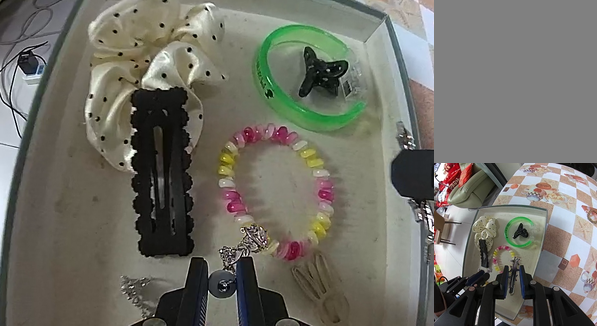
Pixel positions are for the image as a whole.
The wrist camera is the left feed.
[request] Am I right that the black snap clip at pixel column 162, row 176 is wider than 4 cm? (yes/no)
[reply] No.
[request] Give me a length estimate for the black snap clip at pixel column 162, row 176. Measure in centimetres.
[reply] About 8.0 cm.
